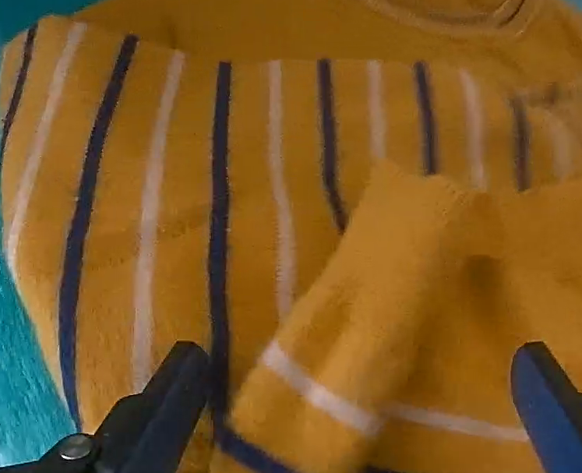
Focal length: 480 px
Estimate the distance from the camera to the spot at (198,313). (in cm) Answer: 12.7 centimetres
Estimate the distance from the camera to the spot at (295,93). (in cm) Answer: 17.1 centimetres
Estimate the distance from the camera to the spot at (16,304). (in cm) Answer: 15.4 centimetres
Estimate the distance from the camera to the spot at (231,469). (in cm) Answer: 10.4 centimetres
